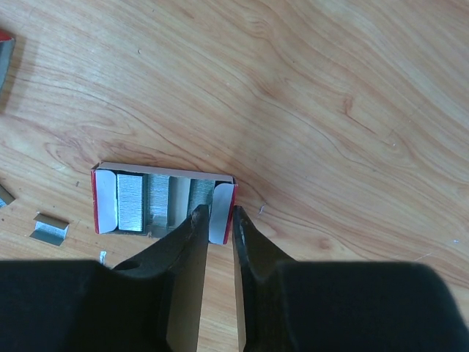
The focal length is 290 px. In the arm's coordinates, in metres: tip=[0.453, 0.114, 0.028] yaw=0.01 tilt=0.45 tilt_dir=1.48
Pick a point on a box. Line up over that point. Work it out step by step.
Box: at (145, 201)
Where the gripper would land: (220, 211)
Offset right in the picture: about -0.038 m
Offset up in the picture: about 0.007 m
Picture right, in the arm's axes = (cos(yaw), sin(yaw)) = (cos(0.01), sin(0.01)) = (1.000, 0.010)
Picture up, in the arm's axes = (-sin(yaw), cos(yaw)) = (-0.010, 1.000)
Move = offset right * picture right + offset up * picture up = -0.038 * (1.000, 0.010) + 0.007 * (-0.010, 1.000) = (-0.038, 0.007) m
New position = tip + move = (0.453, 0.114) + (-0.038, 0.007) = (0.415, 0.121) m
Length of the move = sqrt((-0.038)^2 + 0.007^2) = 0.039 m
Lined up before the move (within 0.02 m)? 0.039 >= 0.02, so no
